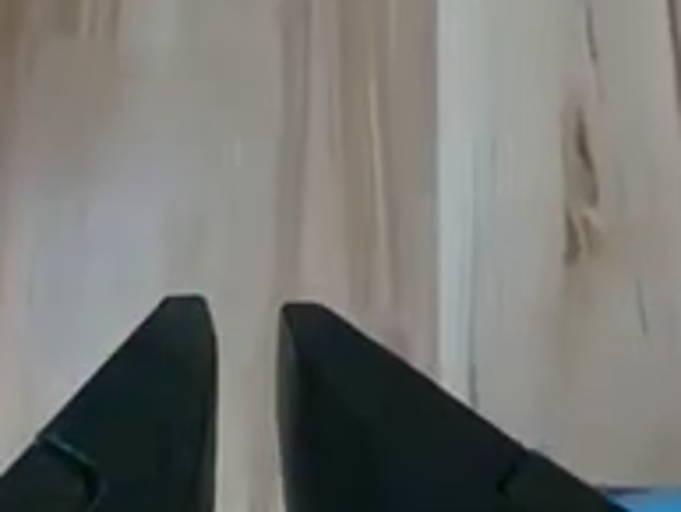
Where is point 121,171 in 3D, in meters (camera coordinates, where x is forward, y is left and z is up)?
(0.327, 0.064, 0.025)

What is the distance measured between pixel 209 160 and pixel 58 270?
0.057m

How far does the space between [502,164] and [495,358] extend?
6.2 centimetres

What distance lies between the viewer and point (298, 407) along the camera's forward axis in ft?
0.314

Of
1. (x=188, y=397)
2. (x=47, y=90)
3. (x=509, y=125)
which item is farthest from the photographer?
(x=509, y=125)

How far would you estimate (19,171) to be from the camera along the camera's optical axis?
0.315m

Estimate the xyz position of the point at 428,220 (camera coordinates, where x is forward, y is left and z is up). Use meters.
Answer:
(0.364, -0.026, 0.012)

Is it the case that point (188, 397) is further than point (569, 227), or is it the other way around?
point (569, 227)

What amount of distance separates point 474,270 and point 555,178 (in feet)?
0.146

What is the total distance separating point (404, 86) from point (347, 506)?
0.964 feet

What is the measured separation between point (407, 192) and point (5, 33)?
5.21 inches

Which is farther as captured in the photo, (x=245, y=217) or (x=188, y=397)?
(x=245, y=217)

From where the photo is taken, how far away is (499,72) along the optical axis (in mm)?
383

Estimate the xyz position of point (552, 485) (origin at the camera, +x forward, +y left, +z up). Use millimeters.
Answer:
(74, -13, -14)

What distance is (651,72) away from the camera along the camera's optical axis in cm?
40.7

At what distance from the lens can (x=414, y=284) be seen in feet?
1.174

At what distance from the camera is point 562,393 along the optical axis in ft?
1.217

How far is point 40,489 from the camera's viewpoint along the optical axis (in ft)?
0.221

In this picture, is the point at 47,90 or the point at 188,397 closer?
the point at 188,397

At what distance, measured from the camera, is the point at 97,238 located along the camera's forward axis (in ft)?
1.053

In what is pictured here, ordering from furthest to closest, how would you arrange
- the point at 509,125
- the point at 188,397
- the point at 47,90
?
the point at 509,125 > the point at 47,90 > the point at 188,397

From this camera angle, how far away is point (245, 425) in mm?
329
